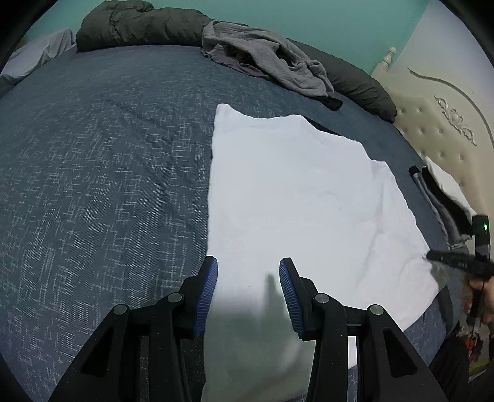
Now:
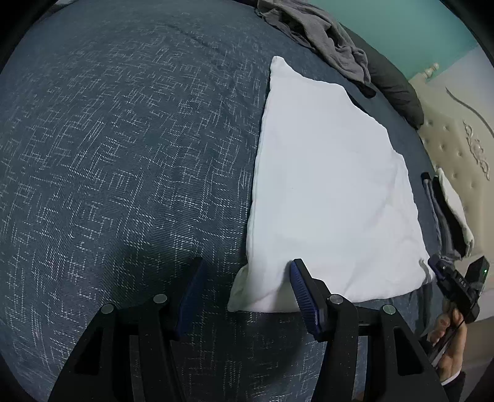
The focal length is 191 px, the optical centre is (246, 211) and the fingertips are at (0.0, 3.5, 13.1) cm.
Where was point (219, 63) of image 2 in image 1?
[153, 139]
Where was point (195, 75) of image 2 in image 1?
[127, 167]
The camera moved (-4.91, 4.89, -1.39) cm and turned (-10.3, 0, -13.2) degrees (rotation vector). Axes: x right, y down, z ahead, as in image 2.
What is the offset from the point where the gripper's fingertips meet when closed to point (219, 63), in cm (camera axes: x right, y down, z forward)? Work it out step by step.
In image 1: (153, 139)
Lens distortion: too large to triangulate
Estimated depth: about 19.5 cm
Right of the camera: about -3.6 cm
Down from the camera: about -19.7 cm
Offset = (right, down, depth) - fingertips = (-3.6, -19.7, 19.5) - (0.0, 3.5, 13.1) = (-3.6, -23.2, 6.4) cm
If I closed now, would that point be between the fingertips? no
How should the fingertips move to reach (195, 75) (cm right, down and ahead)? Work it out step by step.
In image 1: (127, 167)
Lens distortion: too large to triangulate
Estimated depth: about 17.0 cm
Right of the camera: about -5.8 cm
Down from the camera: about -15.4 cm
Offset = (right, down, depth) - fingertips = (-5.8, -15.4, 17.0) - (0.0, 3.5, 13.1) = (-5.8, -18.9, 3.9) cm
If I closed now, would that point be between the fingertips? no
